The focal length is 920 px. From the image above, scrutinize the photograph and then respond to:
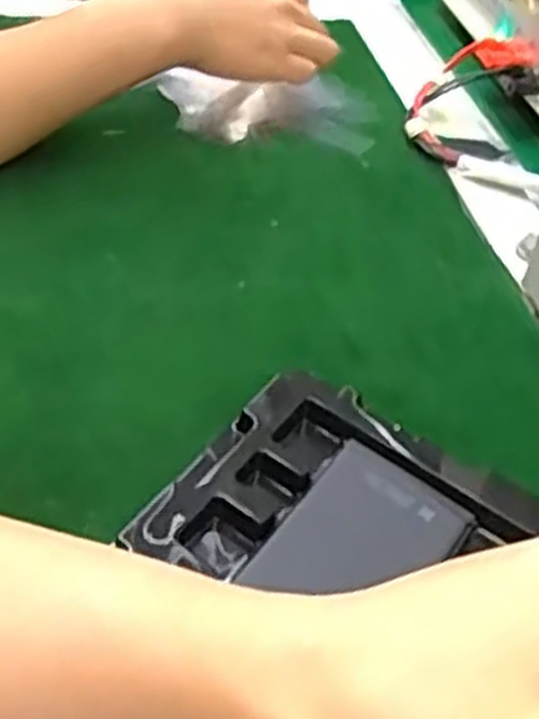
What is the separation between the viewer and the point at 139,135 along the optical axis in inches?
21.14

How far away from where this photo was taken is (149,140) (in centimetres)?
53.7

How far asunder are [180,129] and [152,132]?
1.7cm

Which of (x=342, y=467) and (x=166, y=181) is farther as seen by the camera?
(x=166, y=181)

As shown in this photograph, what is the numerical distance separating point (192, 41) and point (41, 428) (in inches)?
9.76

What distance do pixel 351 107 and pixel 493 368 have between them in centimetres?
22.8

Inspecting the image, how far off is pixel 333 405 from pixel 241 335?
0.232ft

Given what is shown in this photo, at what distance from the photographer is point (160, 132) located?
0.542 m

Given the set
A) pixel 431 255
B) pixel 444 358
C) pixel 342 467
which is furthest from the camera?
pixel 431 255

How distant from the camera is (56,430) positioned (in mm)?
373

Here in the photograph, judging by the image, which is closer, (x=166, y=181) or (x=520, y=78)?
(x=166, y=181)

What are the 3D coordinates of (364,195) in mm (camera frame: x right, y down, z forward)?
(54, -94, 518)

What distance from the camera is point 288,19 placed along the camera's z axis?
526 millimetres

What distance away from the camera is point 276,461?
0.364m

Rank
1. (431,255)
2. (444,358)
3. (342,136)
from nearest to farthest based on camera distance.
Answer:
(444,358) → (431,255) → (342,136)

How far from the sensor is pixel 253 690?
0.221 m

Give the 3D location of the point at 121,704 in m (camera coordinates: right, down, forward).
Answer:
(-0.036, 0.081, 0.231)

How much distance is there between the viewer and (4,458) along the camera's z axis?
356mm

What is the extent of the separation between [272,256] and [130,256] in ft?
0.244

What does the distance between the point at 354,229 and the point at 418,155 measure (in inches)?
3.28

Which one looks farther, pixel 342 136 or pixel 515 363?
pixel 342 136

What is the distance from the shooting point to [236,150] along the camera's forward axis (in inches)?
21.43

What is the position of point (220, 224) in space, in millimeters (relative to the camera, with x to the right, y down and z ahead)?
(-27, -74, 492)
